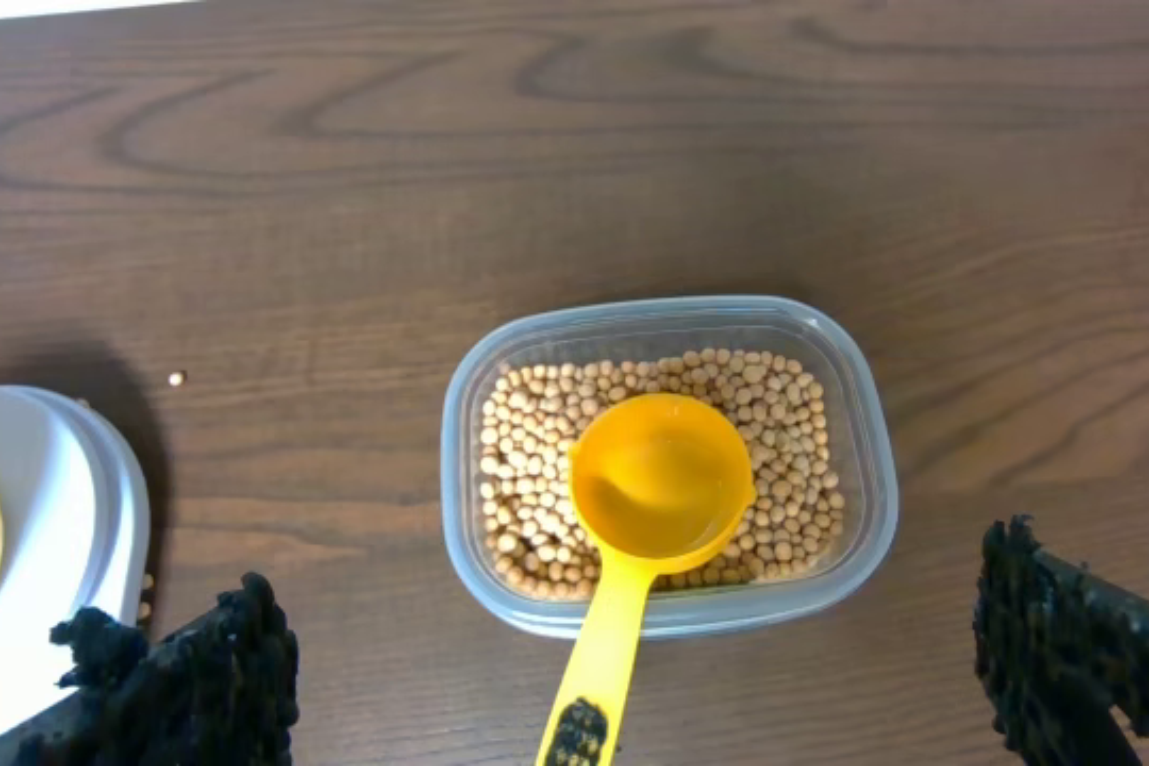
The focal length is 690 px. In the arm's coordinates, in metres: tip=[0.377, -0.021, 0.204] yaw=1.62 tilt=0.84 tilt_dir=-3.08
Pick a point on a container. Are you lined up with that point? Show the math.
Container: at (641, 330)
Spot straight below the gripper: (611, 657)
Gap right in the image ≈ 0.011 m
Gap up in the image ≈ 0.120 m
Image right, in the arm's axes = (cos(yaw), sin(yaw)) = (cos(1.62), sin(1.62)) = (-0.049, 0.999)
Image up, in the arm's axes = (-sin(yaw), cos(yaw)) = (-0.999, -0.049)
Move = gap right × image right + gap up × image up = 0.011 × (-0.049, 0.999) + 0.120 × (-0.999, -0.049) = (-0.120, 0.005) m
New position = tip + move = (0.377, -0.021) + (-0.120, 0.005) = (0.257, -0.016) m
Length of the move = √((-0.120)² + 0.005²) = 0.120 m
Lined up (within 0.02 m)? 0.120 ≥ 0.02, so no
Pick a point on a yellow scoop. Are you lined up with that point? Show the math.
Yellow scoop: at (660, 481)
Spot straight below the gripper: (611, 657)
Gap right in the image ≈ 0.017 m
Gap up in the image ≈ 0.061 m
Image right, in the arm's axes = (cos(yaw), sin(yaw)) = (cos(1.62), sin(1.62)) = (-0.049, 0.999)
Image up, in the arm's axes = (-sin(yaw), cos(yaw)) = (-0.999, -0.049)
Move = gap right × image right + gap up × image up = 0.017 × (-0.049, 0.999) + 0.061 × (-0.999, -0.049) = (-0.062, 0.014) m
New position = tip + move = (0.377, -0.021) + (-0.062, 0.014) = (0.315, -0.007) m
Length of the move = √((-0.062)² + 0.014²) = 0.064 m
Lined up (within 0.02 m)? 0.064 ≥ 0.02, so no
